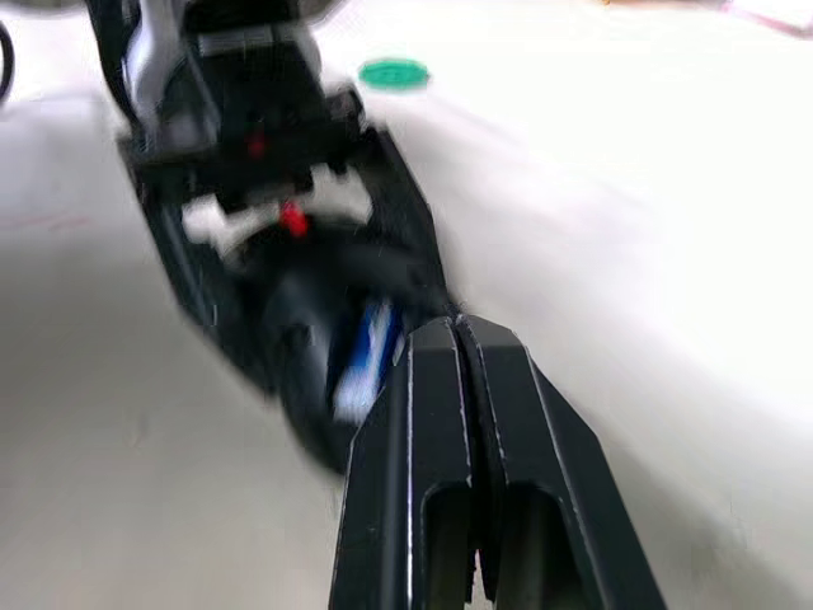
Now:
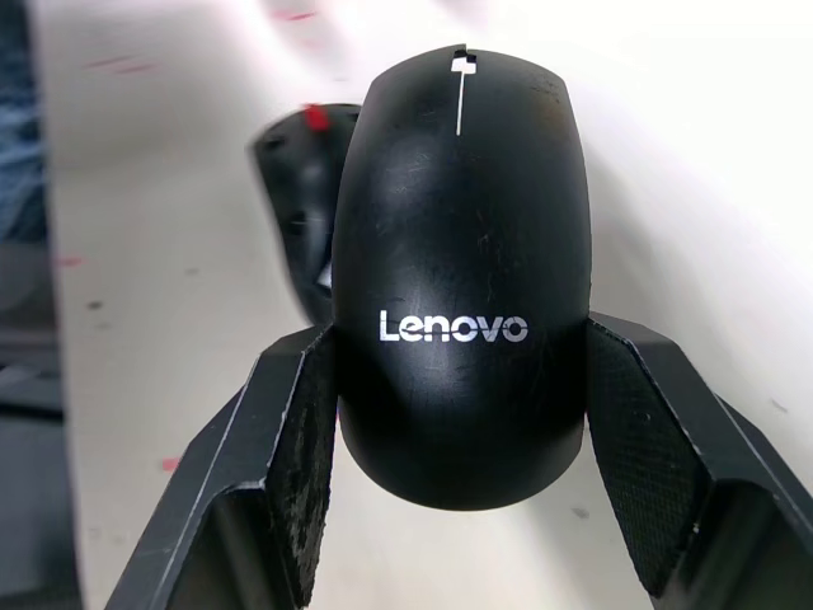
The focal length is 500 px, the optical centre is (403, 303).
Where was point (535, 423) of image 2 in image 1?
moved
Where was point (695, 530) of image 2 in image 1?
on the gripper
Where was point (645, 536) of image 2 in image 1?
on the gripper
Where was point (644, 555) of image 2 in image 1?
on the gripper
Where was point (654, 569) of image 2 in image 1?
on the gripper
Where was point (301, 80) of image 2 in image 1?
hidden
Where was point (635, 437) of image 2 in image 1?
on the gripper
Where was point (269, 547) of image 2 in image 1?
on the gripper
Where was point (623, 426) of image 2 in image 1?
on the gripper
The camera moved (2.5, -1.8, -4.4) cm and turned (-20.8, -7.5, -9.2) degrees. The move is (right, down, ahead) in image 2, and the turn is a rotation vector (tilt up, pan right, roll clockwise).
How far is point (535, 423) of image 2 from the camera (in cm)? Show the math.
Same point in image 1: it moved, so can't triangulate
Estimated depth ≈ 8.6 cm
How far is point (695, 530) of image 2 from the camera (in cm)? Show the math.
Same point in image 1: it moves with the camera, so can't triangulate
Estimated depth ≈ 5.8 cm
